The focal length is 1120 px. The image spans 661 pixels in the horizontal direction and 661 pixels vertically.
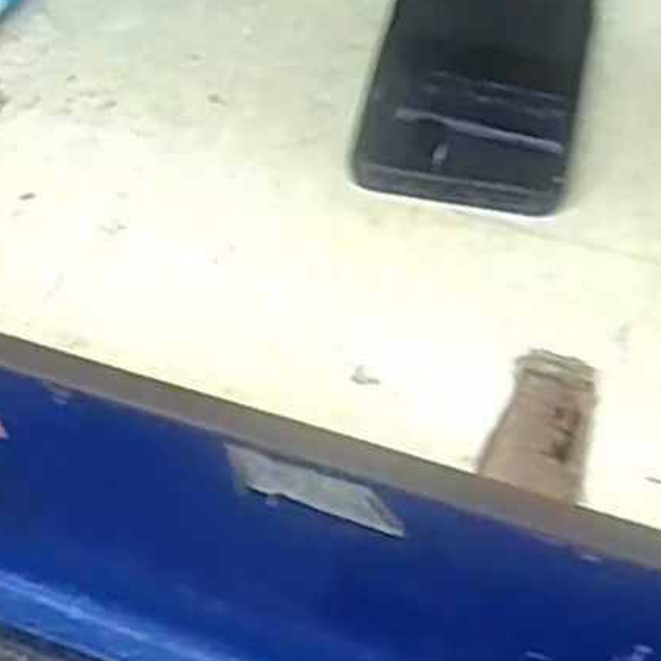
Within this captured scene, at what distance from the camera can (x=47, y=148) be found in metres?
0.409

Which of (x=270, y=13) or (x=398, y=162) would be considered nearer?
(x=398, y=162)

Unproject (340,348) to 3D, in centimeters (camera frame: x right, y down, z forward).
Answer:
(0.3, 0.6, 35.5)

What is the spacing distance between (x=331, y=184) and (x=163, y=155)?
0.207 ft

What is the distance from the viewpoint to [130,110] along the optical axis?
0.421 metres

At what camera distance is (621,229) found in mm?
381

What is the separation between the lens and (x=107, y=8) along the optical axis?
0.460 meters

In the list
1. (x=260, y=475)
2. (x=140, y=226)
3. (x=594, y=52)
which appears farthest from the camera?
(x=594, y=52)

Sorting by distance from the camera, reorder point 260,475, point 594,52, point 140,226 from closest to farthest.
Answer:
point 260,475
point 140,226
point 594,52

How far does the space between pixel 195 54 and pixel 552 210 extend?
15.6cm

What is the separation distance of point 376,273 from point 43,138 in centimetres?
13.9

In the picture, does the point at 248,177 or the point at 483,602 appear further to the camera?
the point at 248,177

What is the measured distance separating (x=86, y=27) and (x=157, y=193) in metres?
0.102

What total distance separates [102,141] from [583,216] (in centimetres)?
17.5

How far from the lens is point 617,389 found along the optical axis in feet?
1.132

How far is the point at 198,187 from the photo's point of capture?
39.9cm

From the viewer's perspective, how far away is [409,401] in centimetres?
34.2

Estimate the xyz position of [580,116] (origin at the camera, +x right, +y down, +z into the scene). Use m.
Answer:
(0.091, -0.078, 0.411)

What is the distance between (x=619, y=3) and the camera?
0.446 meters

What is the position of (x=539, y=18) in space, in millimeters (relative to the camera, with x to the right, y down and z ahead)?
(81, -121, 436)

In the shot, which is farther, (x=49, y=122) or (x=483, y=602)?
(x=49, y=122)

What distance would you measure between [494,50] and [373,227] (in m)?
0.093

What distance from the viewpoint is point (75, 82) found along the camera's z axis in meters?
0.433
